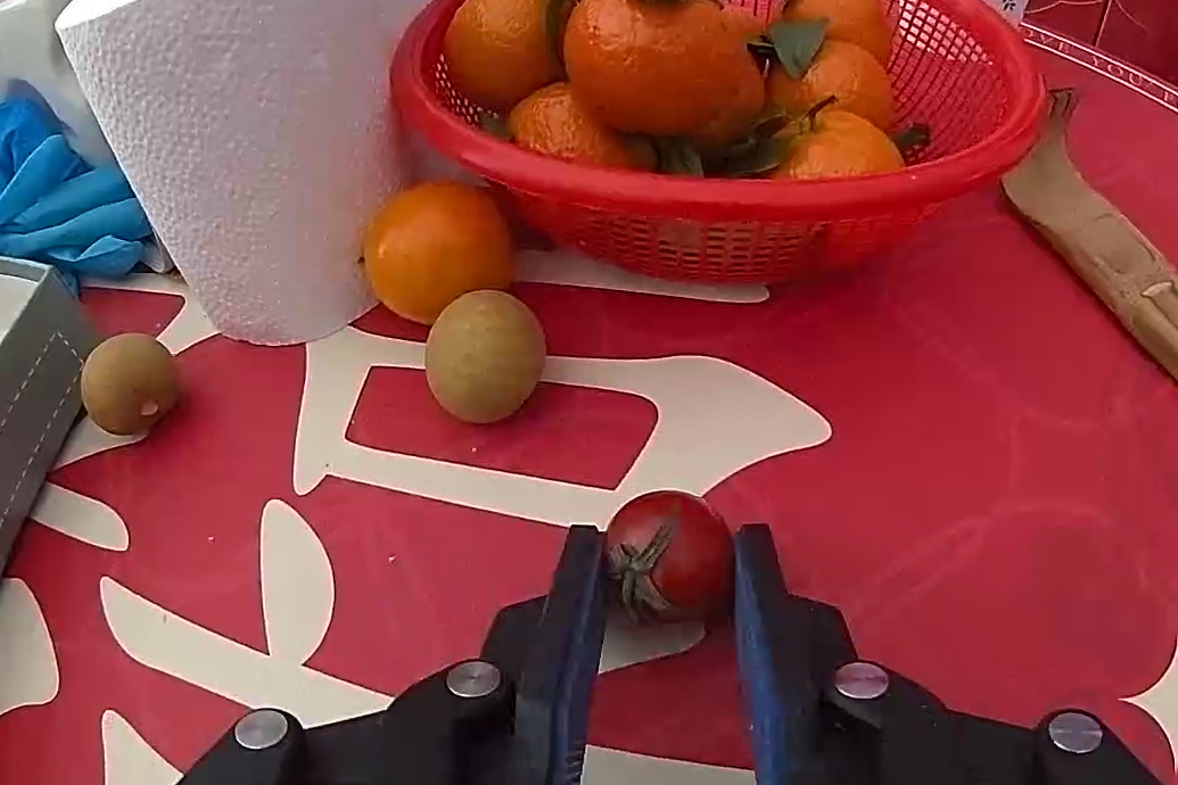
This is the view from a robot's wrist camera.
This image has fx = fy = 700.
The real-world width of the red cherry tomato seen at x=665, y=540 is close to 2 cm.
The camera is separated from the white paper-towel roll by 11 cm.
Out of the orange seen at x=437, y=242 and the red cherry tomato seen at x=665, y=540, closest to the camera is the red cherry tomato.
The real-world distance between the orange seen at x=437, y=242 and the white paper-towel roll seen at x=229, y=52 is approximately 6 cm.
